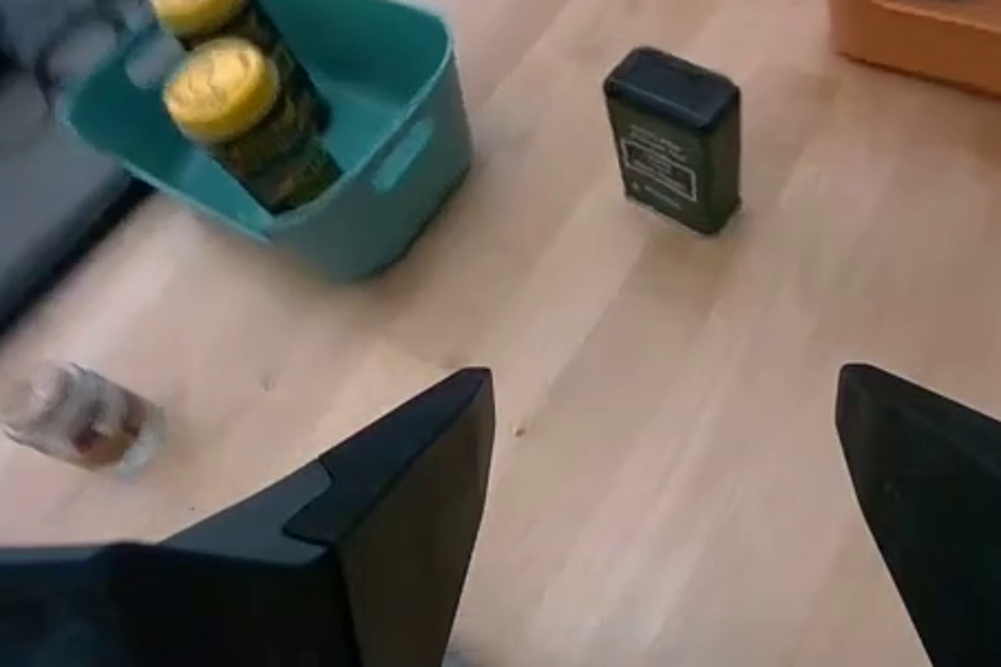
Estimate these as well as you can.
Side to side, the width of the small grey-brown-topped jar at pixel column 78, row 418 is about 40 mm.
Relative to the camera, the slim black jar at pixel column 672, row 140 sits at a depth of 319 mm.
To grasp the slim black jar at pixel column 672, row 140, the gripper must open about 61 mm.
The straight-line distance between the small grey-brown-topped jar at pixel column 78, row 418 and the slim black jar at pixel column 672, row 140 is 298 mm.
